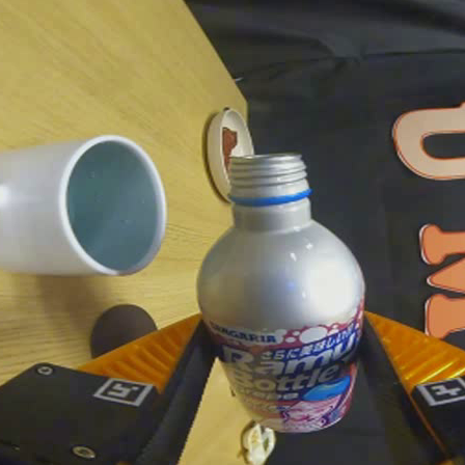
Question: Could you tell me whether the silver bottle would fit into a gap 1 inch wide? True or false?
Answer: false

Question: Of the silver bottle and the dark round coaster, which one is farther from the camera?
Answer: the dark round coaster

